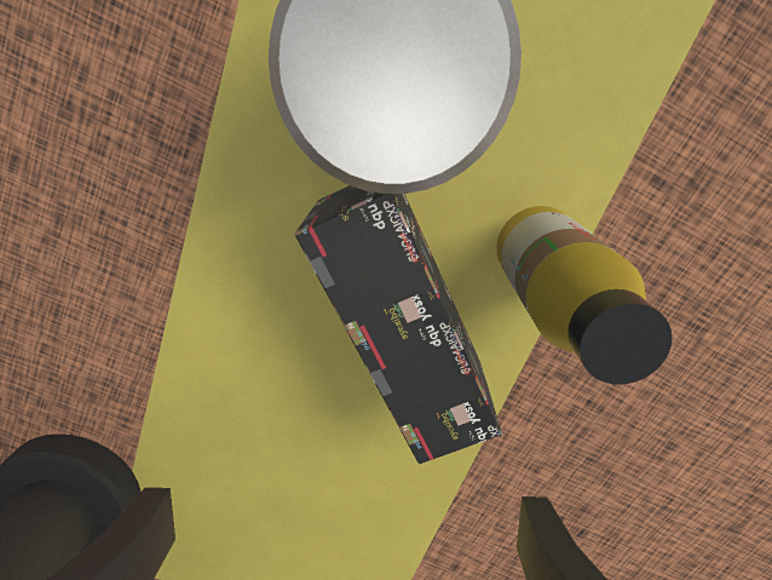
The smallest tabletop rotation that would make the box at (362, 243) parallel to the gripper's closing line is 64 deg.
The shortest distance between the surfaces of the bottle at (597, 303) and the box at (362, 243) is 1.2 in.
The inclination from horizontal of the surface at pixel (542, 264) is 90 deg.
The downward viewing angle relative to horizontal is 69 deg.
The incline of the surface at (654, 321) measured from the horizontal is 0 deg.
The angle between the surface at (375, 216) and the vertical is 90 deg.
